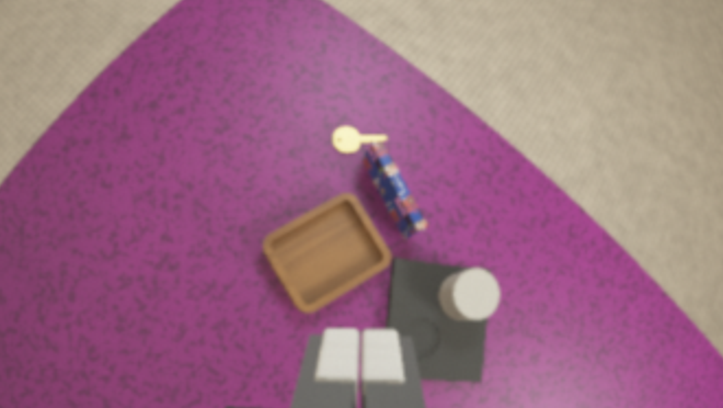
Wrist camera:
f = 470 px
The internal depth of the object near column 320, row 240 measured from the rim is 1.2 cm.
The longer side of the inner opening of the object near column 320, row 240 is 8.1 cm.
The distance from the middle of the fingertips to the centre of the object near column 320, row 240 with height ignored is 8.0 cm.
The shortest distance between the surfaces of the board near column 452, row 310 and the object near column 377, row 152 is 1.9 cm.
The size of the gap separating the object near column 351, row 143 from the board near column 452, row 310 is 10.7 cm.
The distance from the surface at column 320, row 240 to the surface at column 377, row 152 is 9.1 cm.
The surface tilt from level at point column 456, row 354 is 0°.
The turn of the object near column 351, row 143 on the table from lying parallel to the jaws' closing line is 8°.
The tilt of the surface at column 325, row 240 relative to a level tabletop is 0°.
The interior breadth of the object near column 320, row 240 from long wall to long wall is 6.3 cm.
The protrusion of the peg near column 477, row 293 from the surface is 3.4 cm.
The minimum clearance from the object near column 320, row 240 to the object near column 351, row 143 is 4.5 cm.
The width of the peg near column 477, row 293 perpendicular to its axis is 4.3 cm.
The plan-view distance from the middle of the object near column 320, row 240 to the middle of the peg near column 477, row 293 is 13.0 cm.
